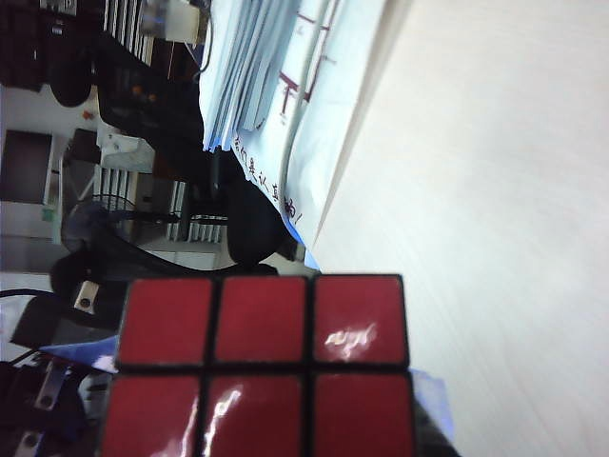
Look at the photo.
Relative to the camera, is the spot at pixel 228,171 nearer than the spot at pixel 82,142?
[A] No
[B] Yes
[B] Yes

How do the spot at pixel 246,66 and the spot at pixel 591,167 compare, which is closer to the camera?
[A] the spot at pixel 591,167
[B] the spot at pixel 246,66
[A] the spot at pixel 591,167

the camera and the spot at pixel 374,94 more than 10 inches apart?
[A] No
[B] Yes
[B] Yes

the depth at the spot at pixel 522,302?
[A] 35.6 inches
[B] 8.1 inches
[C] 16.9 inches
[B] 8.1 inches

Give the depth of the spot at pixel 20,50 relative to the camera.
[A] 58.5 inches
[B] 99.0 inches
[B] 99.0 inches

